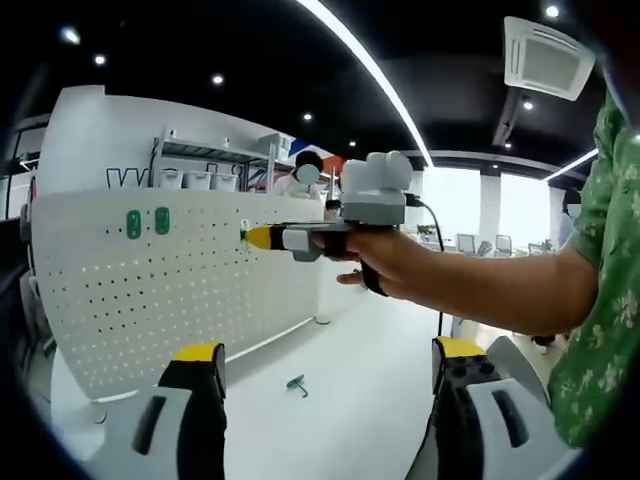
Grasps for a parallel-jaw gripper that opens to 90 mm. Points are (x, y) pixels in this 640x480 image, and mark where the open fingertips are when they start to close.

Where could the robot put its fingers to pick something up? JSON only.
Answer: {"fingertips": [[282, 380], [311, 384]]}

